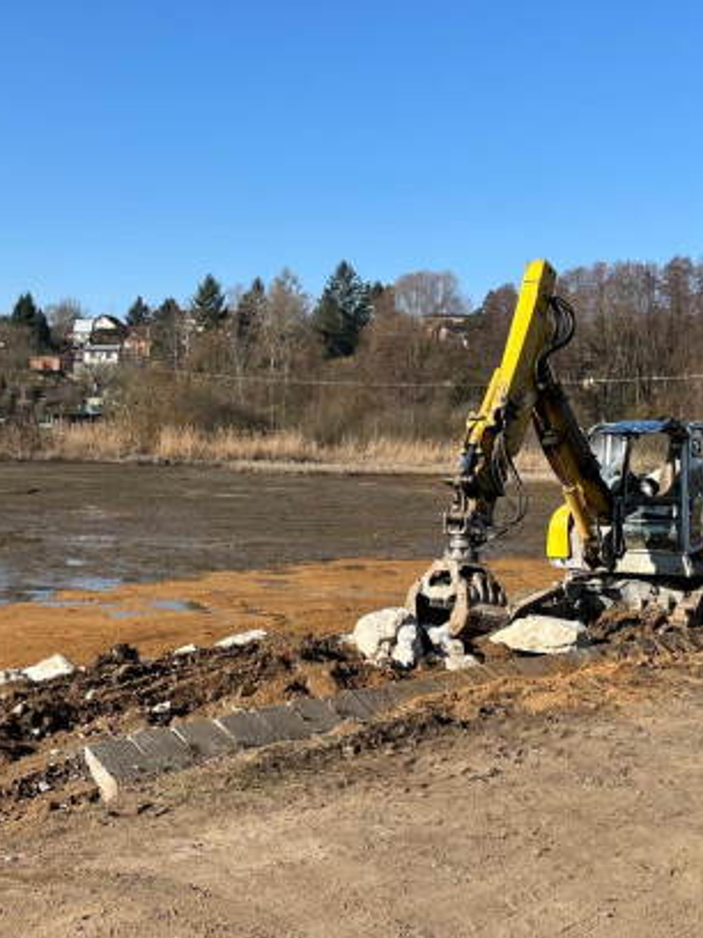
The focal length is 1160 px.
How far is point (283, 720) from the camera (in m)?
7.32
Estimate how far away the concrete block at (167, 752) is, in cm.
665.6
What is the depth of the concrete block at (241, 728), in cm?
714.5
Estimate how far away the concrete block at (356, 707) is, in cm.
782.4
